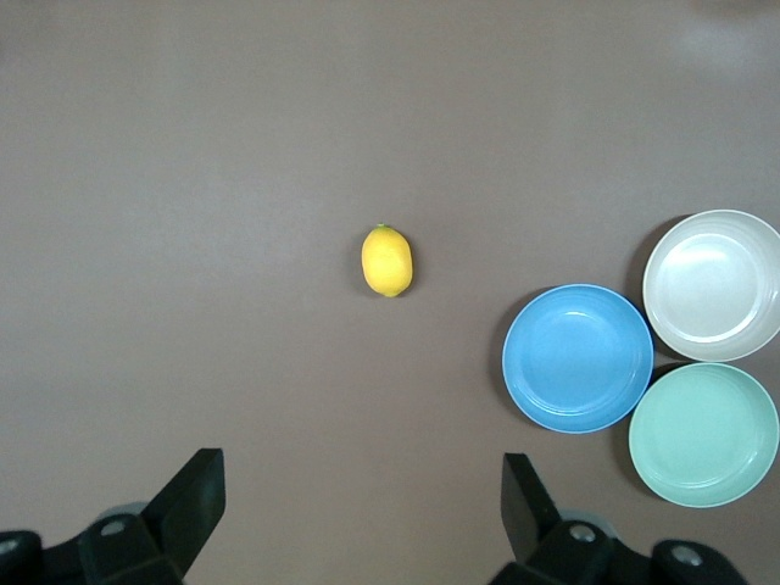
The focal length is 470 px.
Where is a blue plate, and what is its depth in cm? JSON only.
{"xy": [578, 346], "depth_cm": 63.1}
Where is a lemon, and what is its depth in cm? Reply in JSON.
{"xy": [385, 249], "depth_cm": 57.2}
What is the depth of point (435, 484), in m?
0.66
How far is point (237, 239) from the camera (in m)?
0.63
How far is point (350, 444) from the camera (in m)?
0.65
